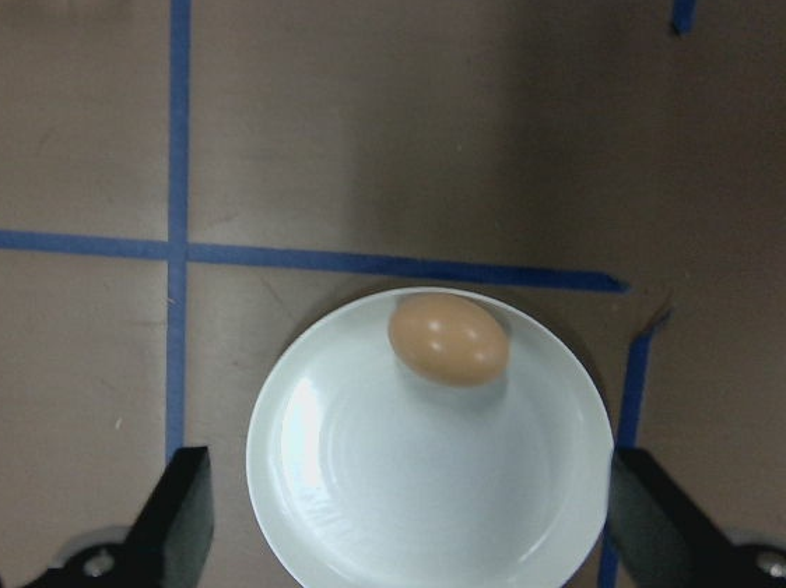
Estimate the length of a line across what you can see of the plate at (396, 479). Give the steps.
Real size ≈ 18.7 cm
Edges: (248, 437), (611, 437)
Apparent size = 611 − 248 = 363 px
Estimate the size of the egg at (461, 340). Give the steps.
Real size ≈ 5.9 cm
Edges: (390, 340), (508, 340)
Apparent size = 508 − 390 = 118 px
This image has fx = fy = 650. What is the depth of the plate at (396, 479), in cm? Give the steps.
Depth = focal length × real size / apparent size = 650 × 18.7 / 363 = 33.5 cm
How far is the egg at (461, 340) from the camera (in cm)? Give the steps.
Depth = focal length × real size / apparent size = 650 × 5.9 / 118 = 32.5 cm
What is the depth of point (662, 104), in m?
0.315
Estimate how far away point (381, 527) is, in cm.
34.9
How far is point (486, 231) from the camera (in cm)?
32.8
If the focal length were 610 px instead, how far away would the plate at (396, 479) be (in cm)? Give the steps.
Depth = focal length × real size / apparent size = 610 × 18.7 / 363 = 31.4 cm
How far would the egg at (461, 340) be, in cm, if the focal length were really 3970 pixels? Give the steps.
Depth = focal length × real size / apparent size = 3970 × 5.9 / 118 = 198.5 cm
